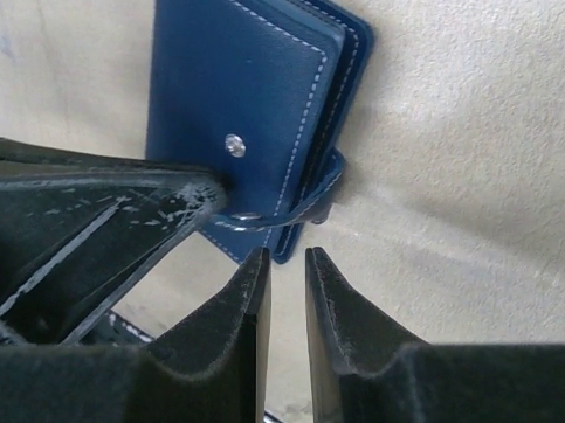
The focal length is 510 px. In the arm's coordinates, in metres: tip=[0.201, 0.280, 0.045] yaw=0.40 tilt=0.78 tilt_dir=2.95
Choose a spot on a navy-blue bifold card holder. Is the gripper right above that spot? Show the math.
Navy-blue bifold card holder: pixel (260, 49)
Where the gripper would land: (355, 209)
Gap right in the picture ≈ -0.022 m
Gap up in the picture ≈ 0.054 m
Picture right, in the arm's axes = (cos(yaw), sin(yaw)) = (cos(0.40), sin(0.40)) = (0.921, 0.389)
Picture up, in the arm's axes = (-sin(yaw), cos(yaw)) = (-0.389, 0.921)
Move = gap right × picture right + gap up × picture up = -0.022 × (0.921, 0.389) + 0.054 × (-0.389, 0.921) = (-0.041, 0.041) m
Goal = tip + move = (0.201, 0.280) + (-0.041, 0.041) = (0.160, 0.321) m
Distance to move = √((-0.041)² + 0.041²) = 0.058 m
Lined up (within 0.02 m)? 0.058 ≥ 0.02, so no
